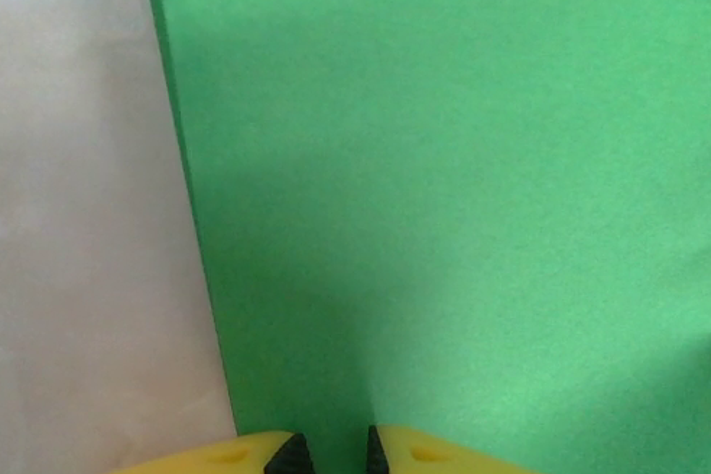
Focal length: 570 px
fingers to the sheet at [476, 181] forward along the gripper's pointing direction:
15 mm.
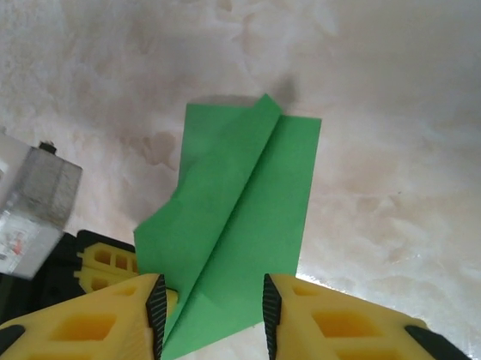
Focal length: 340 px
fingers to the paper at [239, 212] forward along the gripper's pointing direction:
96 mm.
